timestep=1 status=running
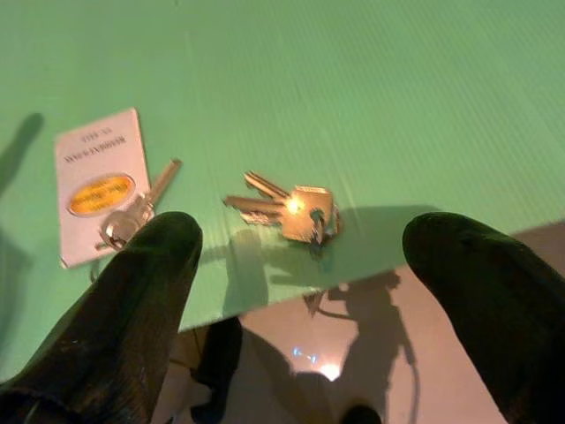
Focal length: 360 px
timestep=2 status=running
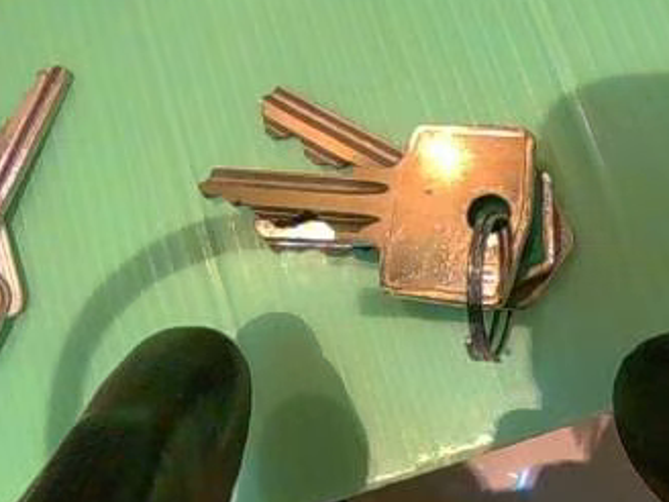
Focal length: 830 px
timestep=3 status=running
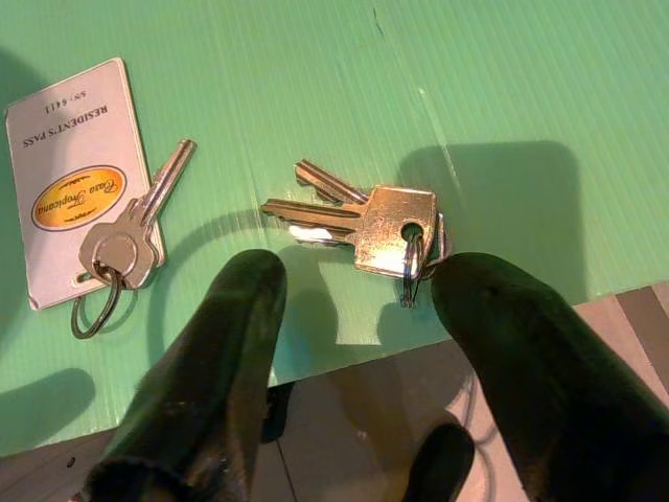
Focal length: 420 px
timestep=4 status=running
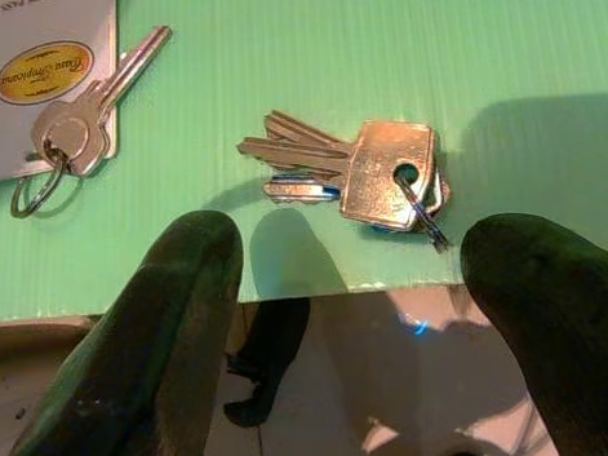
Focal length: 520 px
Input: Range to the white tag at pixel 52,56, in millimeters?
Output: The depth is 162mm.
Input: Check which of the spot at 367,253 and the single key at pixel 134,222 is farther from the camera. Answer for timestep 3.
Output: The single key at pixel 134,222, I'd say.
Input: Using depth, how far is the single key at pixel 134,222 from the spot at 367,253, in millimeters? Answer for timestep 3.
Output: 80mm
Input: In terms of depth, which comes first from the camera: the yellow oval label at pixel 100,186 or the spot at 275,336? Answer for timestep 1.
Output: The yellow oval label at pixel 100,186 sits closer.
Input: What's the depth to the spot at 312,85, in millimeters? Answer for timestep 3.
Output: Roughly 139mm from the viewpoint.
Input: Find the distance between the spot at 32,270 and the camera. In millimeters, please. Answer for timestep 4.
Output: Estimated at 153mm.
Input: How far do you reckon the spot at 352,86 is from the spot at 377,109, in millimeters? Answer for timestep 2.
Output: Estimated: 6mm.
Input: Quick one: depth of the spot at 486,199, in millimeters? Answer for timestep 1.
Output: Its depth is about 158mm.
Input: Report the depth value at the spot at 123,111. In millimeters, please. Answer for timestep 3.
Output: Estimated at 150mm.
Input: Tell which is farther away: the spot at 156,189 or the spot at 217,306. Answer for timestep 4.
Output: Probably the spot at 156,189.
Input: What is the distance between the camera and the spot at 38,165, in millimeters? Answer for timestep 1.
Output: It's 207mm away.
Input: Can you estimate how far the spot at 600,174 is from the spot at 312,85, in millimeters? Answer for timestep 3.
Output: roughly 91mm
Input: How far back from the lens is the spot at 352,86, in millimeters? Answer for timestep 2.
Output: Approximately 135mm.
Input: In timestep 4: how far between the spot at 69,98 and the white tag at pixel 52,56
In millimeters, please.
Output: 18mm
